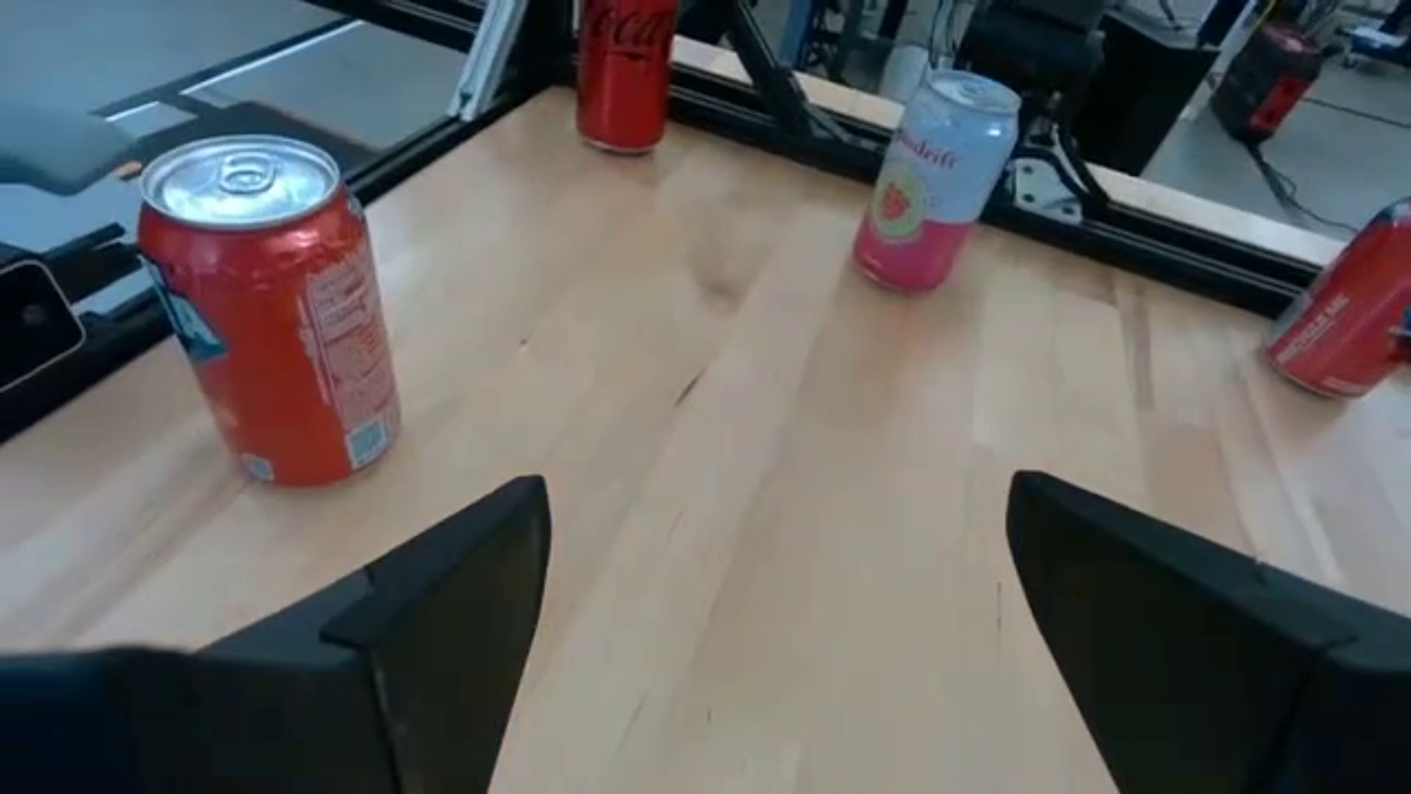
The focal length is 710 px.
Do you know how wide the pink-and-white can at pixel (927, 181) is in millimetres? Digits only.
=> 65
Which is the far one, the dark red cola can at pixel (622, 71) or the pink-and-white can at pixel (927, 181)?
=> dark red cola can
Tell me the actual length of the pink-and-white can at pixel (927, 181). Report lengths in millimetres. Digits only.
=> 127
